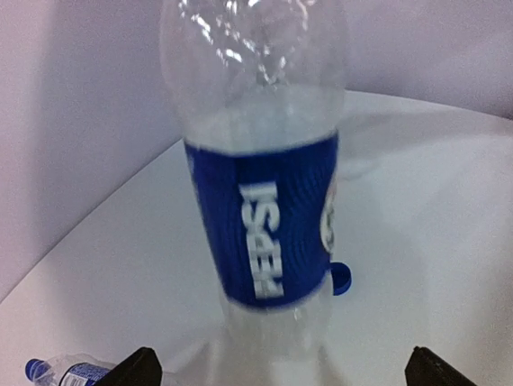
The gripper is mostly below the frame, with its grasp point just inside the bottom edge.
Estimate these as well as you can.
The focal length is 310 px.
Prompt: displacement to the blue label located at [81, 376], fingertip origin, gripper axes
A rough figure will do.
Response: Left by 180 millimeters, down by 133 millimeters, forward by 62 millimeters

